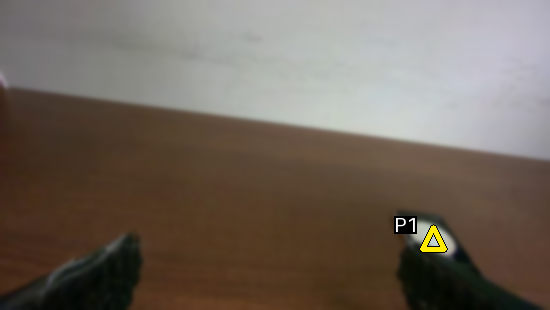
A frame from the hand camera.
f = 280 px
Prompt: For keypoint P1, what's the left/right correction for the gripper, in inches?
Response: 8.1 in to the right

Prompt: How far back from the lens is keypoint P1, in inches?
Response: 14.1 in

